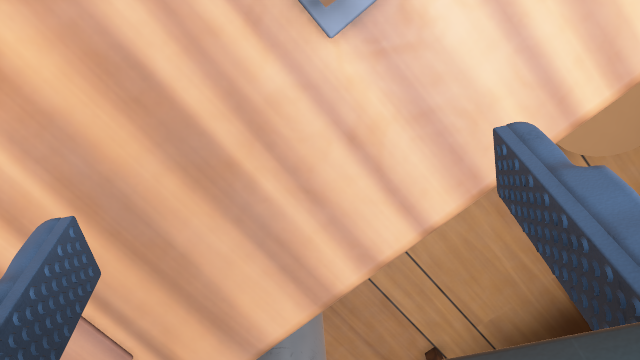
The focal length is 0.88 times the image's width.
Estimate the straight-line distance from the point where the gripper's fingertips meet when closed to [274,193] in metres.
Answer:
0.206

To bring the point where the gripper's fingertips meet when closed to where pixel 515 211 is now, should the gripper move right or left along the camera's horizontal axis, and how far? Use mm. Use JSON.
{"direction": "right", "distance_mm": 56}

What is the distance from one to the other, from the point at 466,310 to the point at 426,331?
0.134 m

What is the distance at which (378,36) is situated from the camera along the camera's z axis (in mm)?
321

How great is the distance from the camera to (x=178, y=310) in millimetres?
389

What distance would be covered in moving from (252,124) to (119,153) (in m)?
0.082

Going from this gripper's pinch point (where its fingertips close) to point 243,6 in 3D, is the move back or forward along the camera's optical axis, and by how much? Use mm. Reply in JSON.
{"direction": "forward", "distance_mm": 159}

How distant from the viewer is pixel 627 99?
1.286 metres

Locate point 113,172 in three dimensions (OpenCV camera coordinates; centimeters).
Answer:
(-12.6, -0.5, 34.6)

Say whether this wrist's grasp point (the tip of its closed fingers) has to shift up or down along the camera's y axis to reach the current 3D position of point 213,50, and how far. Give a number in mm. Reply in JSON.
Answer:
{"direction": "up", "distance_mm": 79}

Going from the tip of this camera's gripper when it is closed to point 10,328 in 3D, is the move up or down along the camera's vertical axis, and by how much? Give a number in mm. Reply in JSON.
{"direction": "down", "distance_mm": 24}

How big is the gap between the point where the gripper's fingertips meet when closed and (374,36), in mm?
194

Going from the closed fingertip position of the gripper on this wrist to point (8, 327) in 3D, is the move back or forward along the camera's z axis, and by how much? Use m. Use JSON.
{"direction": "back", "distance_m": 0.038}

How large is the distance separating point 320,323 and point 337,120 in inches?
23.99

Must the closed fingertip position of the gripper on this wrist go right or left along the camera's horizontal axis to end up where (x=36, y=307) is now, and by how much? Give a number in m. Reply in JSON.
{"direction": "left", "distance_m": 0.054}

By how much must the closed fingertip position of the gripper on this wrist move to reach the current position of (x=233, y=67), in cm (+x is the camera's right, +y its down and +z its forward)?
(-4.1, -7.0, 17.2)

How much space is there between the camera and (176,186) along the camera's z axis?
35.2 cm

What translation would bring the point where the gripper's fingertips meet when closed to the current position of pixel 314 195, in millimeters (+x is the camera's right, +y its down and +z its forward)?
(5, 3, 207)

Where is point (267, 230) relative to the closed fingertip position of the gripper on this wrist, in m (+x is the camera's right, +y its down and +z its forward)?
(-0.025, 0.026, 0.215)

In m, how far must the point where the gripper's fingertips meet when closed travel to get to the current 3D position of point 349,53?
0.191
